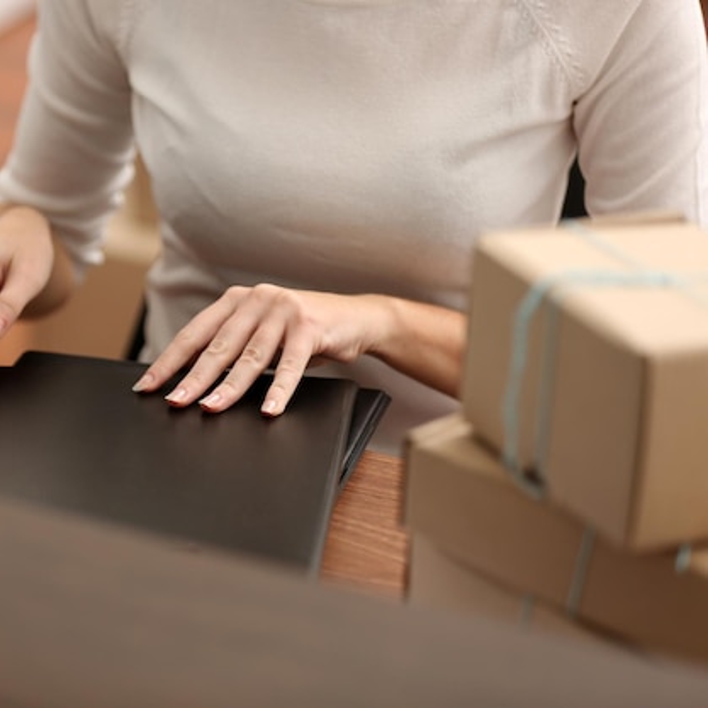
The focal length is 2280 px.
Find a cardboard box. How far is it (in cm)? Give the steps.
Location: (486, 596)
Edge pixels: (410, 567), (629, 651)
Size in the image = sqrt((629 - 410)^2 + (651 - 567)^2) = 235 px
True size ≈ 11.9 cm
Distance = focal length * true size / size in the image = 2280 * 11.9 / 235 = 115.5 cm
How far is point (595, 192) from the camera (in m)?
1.654
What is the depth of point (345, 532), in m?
1.334
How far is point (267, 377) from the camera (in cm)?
147.8
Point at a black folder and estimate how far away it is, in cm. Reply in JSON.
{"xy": [163, 454], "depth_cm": 137.4}
